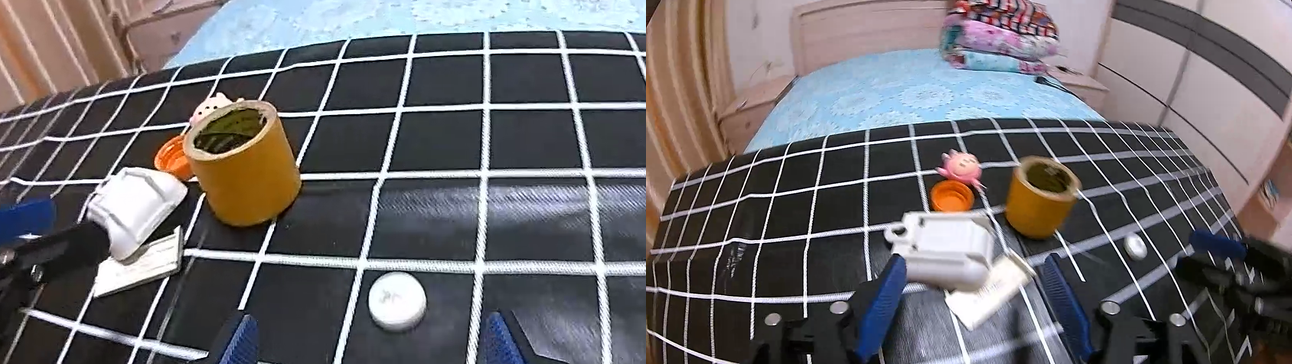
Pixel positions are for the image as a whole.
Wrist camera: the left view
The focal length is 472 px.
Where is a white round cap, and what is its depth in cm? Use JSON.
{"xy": [398, 300], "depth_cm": 15.1}
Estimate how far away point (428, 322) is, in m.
0.151
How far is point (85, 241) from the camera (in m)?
0.177
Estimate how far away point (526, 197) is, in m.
0.175
